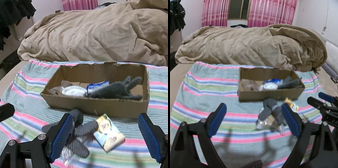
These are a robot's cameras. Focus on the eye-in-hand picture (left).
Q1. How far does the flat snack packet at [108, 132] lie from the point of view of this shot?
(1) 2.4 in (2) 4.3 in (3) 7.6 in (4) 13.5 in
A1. 3

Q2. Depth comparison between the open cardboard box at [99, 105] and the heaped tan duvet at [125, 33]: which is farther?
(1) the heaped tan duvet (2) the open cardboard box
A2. 1

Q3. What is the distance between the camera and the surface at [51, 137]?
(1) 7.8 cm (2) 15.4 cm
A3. 1

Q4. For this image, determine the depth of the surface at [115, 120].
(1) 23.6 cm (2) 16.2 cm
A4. 1

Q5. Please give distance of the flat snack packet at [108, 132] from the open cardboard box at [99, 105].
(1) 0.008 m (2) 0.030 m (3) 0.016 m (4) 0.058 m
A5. 4

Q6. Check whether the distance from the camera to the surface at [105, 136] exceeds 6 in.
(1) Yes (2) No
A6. 1

